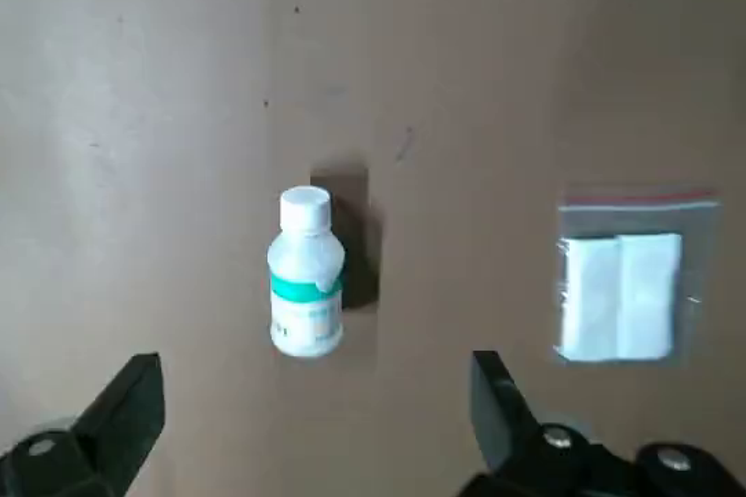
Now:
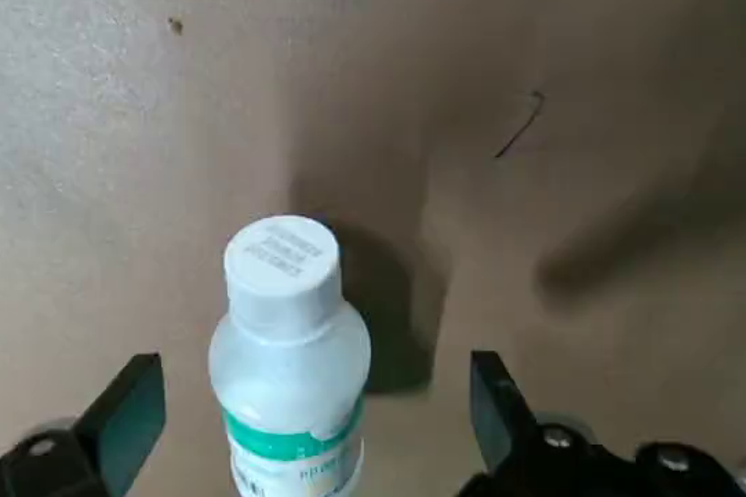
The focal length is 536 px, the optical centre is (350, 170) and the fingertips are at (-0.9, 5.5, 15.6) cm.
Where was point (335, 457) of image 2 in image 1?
[327, 309]
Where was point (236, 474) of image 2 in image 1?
[273, 327]
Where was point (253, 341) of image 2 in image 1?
[289, 234]
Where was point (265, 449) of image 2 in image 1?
[291, 295]
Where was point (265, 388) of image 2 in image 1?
[293, 257]
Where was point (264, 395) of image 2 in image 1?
[292, 261]
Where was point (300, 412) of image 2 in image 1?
[310, 270]
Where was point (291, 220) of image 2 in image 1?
[309, 184]
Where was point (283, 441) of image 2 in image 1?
[301, 288]
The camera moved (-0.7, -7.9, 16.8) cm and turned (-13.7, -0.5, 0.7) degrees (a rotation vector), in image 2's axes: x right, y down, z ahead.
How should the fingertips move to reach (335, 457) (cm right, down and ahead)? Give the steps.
Match in image 1: (327, 309)
Lens distortion: small
With the camera's turn undone = (327, 309) rotated by (13.7, 0.5, -0.7) degrees = (333, 178)
Shift in y = 178 - 457 = -279 px
Pixels from centre = 178 - 170 = 8 px
Depth = (focal length * move down - pixels from centre * move ahead) / shift = (536 * (-7.9) - 8 * 16.8) / (-279) = (-4234.4 - 134.4) / (-279) = -4368.8 / (-279) = 15.7 cm
Right of the camera = (x - centre x) * depth / focal length = (335 - 350) * 15.7 / 536 = -0.4 cm
Down from the camera = (y - centre y) * depth / focal length = (457 - 170) * 15.7 / 536 = 8.4 cm
From the fingertips = (right, down, depth) - fingertips = (-0.4, 8.4, 15.7) - (-0.9, 5.5, 15.6) = (0.5, 2.9, 0.1) cm
Between the fingers? no
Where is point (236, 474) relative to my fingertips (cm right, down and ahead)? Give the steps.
Match in image 1: (273, 327)
Lens distortion: small
With the camera's turn undone = (273, 327) rotated by (13.7, 0.5, -0.7) degrees = (282, 195)
Shift in y = 195 - 474 = -279 px
Pixels from centre = 195 - 170 = 25 px
Depth = (focal length * move down - pixels from centre * move ahead) / shift = (536 * (-7.9) - 25 * 16.8) / (-279) = (-4234.4 - 420) / (-279) = -4654.4 / (-279) = 16.7 cm
Right of the camera = (x - centre x) * depth / focal length = (236 - 350) * 16.7 / 536 = -3.6 cm
Down from the camera = (y - centre y) * depth / focal length = (474 - 170) * 16.7 / 536 = 9.5 cm
From the fingertips = (right, down, depth) - fingertips = (-3.6, 9.5, 16.7) - (-0.9, 5.5, 15.6) = (-2.7, 4.0, 1.1) cm
Between the fingers? no
